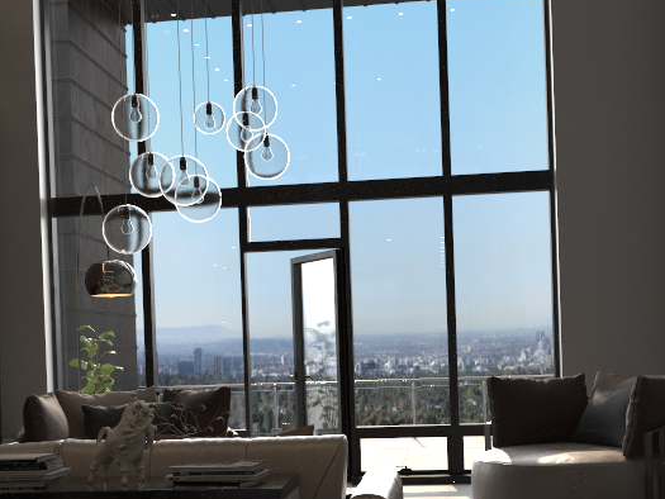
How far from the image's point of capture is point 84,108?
974cm

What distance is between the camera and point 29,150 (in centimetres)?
948

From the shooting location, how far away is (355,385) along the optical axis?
9.29 m

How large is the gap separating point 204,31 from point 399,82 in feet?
5.68

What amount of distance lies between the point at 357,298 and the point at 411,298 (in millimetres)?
445

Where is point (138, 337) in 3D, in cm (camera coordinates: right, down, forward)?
(-168, 76, 951)

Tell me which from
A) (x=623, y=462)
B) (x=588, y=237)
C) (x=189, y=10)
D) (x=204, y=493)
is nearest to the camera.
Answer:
(x=204, y=493)

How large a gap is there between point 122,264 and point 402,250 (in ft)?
10.5

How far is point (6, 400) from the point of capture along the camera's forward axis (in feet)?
30.5

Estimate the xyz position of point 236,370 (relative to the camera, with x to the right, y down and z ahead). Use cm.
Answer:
(-82, 103, 941)

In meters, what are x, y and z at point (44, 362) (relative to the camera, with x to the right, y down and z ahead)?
(-2.45, 0.96, 9.30)

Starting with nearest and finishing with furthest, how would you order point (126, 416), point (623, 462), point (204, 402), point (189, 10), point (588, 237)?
1. point (126, 416)
2. point (623, 462)
3. point (204, 402)
4. point (588, 237)
5. point (189, 10)

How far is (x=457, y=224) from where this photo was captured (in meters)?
9.34

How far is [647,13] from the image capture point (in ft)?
29.8

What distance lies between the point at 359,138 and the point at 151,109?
3986 millimetres

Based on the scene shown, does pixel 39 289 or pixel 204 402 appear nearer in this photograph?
pixel 204 402

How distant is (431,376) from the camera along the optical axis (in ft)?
30.3

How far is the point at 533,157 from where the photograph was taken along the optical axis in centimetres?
933

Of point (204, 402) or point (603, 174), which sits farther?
point (603, 174)

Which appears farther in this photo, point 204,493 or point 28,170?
point 28,170

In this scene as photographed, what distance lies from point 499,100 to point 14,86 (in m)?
4.08

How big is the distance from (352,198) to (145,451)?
5844 millimetres

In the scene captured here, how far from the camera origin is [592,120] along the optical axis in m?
9.04
